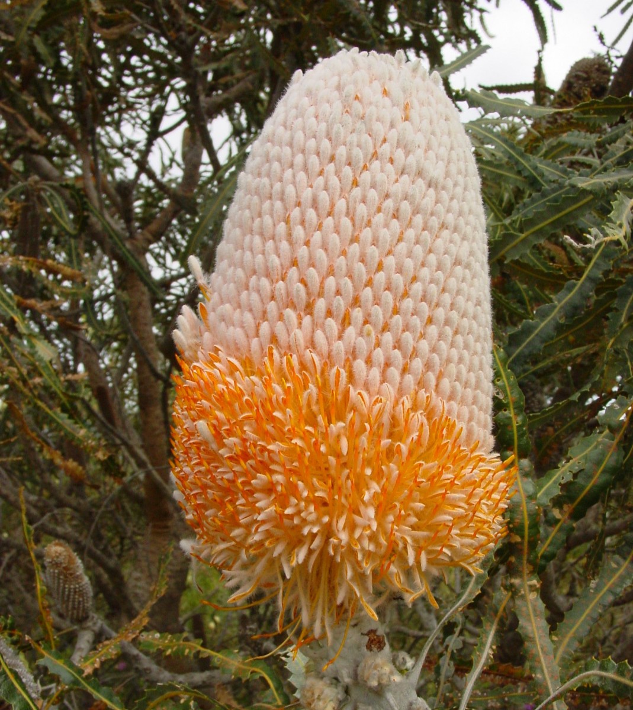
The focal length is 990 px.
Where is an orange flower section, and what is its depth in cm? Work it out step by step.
Position in the image: (327, 486)
Edges: (173, 435), (491, 543)
Size in the image = √((491 − 173)² + (543 − 435)²) = 336 px
Real size ≈ 8.1 cm
Distance = focal length × real size ÷ size in the image = 990 × 8.1 ÷ 336 = 23.9 cm
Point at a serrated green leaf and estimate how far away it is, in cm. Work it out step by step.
Position in the image: (584, 483)
Edges: (540, 558), (629, 405)
Size in the image = √((629 − 540)² + (558 − 405)²) = 177 px
Real size ≈ 5.4 cm
Distance = focal length × real size ÷ size in the image = 990 × 5.4 ÷ 177 = 30.2 cm
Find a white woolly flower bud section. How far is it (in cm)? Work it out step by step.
Position in the image: (361, 241)
Edges: (327, 60), (395, 397)
Size in the image = √((395 − 327)² + (397 − 60)²) = 344 px
Real size ≈ 8.7 cm
Distance = focal length × real size ÷ size in the image = 990 × 8.7 ÷ 344 = 25.0 cm
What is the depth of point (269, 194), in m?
0.259
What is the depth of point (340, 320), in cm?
24.1
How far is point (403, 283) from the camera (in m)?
0.245
